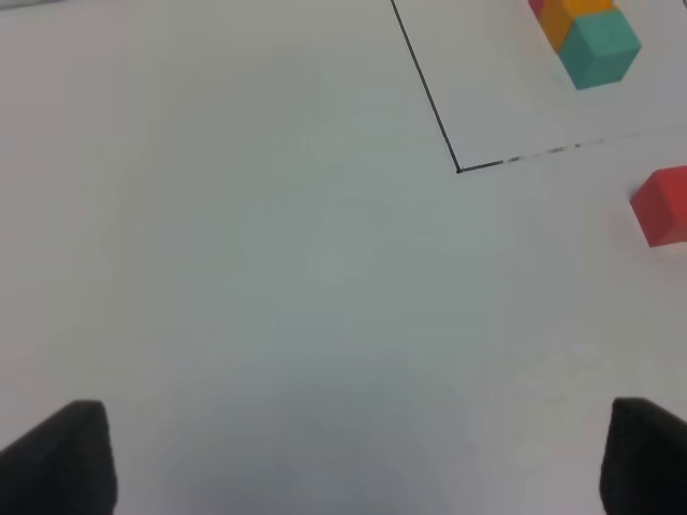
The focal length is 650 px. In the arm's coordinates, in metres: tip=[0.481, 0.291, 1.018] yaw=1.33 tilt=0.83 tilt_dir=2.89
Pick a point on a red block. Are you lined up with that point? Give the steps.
Red block: at (659, 203)
Where the gripper would land, going straight down: (348, 511)
Offset right in the image ≈ 0.205 m
Offset up in the image ≈ 0.187 m
Image right, in the arm's axes = (cos(yaw), sin(yaw)) = (cos(1.33), sin(1.33)) = (0.238, 0.971)
Image up, in the arm's axes = (-sin(yaw), cos(yaw)) = (-0.971, 0.238)
Move = offset right × image right + offset up × image up = 0.205 × (0.238, 0.971) + 0.187 × (-0.971, 0.238) = (-0.133, 0.244) m
New position = tip + move = (0.481, 0.291) + (-0.133, 0.244) = (0.348, 0.535) m
Length of the move = √((-0.133)² + 0.244²) = 0.278 m
Lined up (within 0.02 m)? 0.278 ≥ 0.02, so no
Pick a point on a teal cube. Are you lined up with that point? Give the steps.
Teal cube: at (602, 45)
Where the gripper would land, going straight down: (348, 511)
Offset right in the image ≈ 0.187 m
Offset up in the image ≈ 0.316 m
Image right, in the arm's axes = (cos(yaw), sin(yaw)) = (cos(1.33), sin(1.33)) = (0.238, 0.971)
Image up, in the arm's axes = (-sin(yaw), cos(yaw)) = (-0.971, 0.238)
Move = offset right × image right + offset up × image up = 0.187 × (0.238, 0.971) + 0.316 × (-0.971, 0.238) = (-0.262, 0.257) m
New position = tip + move = (0.481, 0.291) + (-0.262, 0.257) = (0.219, 0.548) m
Length of the move = √((-0.262)² + 0.257²) = 0.367 m
Lined up (within 0.02 m)? 0.367 ≥ 0.02, so no
